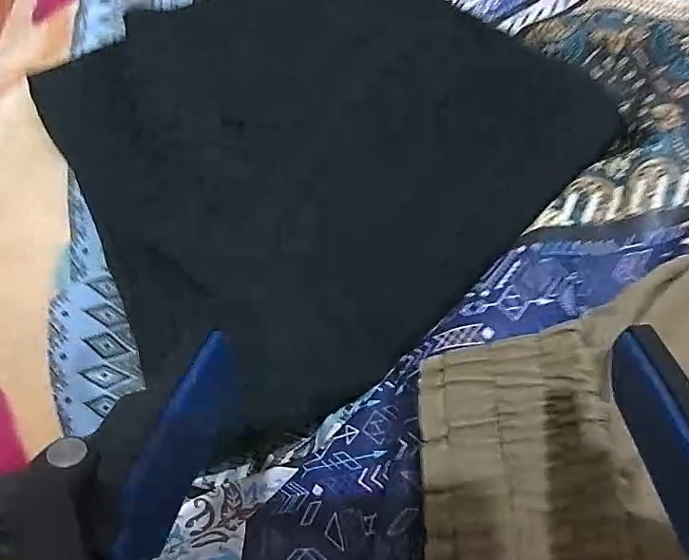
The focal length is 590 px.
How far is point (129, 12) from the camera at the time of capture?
1.038ft

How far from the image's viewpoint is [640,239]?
0.680 feet

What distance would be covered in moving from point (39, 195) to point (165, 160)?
75 mm

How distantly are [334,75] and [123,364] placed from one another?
0.191m

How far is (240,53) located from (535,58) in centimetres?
16.8

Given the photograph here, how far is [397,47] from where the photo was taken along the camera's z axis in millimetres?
317

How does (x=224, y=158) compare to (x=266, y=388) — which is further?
(x=224, y=158)

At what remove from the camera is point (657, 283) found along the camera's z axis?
162 mm

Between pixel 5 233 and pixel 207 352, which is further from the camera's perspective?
pixel 5 233

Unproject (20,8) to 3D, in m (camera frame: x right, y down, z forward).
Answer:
(-0.258, -0.193, 0.364)

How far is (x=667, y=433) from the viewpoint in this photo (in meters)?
0.080

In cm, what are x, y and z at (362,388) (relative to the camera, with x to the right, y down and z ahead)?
(0.7, 4.4, 23.4)

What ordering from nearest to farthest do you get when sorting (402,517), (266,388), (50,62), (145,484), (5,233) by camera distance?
1. (145,484)
2. (402,517)
3. (266,388)
4. (5,233)
5. (50,62)

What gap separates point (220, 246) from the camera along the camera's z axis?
0.268m

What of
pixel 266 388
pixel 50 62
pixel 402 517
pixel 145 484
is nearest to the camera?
pixel 145 484

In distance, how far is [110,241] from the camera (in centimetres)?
27.3

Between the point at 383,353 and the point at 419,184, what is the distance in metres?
0.088

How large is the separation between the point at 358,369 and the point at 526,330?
7.2 cm

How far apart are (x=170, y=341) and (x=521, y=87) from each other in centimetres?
21.4

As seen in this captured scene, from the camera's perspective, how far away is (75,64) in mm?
306

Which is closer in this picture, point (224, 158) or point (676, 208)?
point (676, 208)

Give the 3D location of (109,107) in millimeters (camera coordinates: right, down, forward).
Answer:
(-134, -91, 299)

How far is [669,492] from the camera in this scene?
0.254ft
